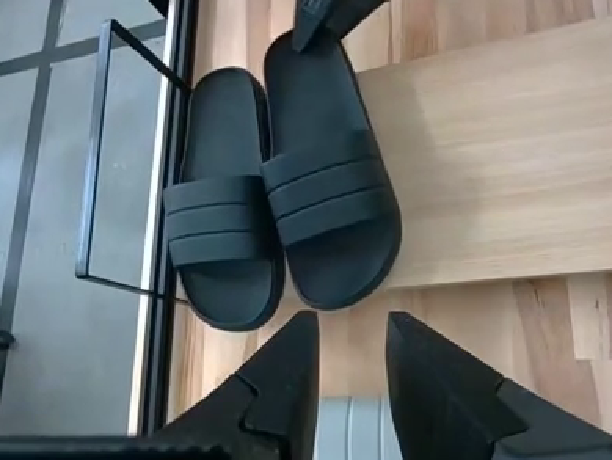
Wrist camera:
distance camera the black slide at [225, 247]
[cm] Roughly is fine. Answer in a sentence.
That's 41 cm.
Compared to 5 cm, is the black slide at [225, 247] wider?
Yes
